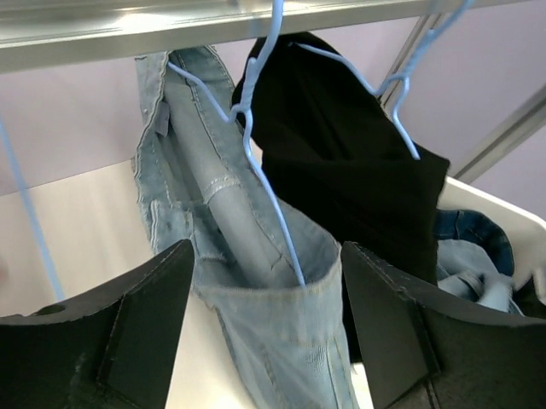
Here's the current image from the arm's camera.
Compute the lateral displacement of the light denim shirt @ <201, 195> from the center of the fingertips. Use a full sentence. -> Compared with the fingertips, the light denim shirt @ <201, 195> sits off to the side by 2.4 inches left.
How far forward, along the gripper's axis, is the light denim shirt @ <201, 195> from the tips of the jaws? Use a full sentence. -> In the pointing direction, the distance still to close between the jaws and the light denim shirt @ <201, 195> is 4.3 inches.
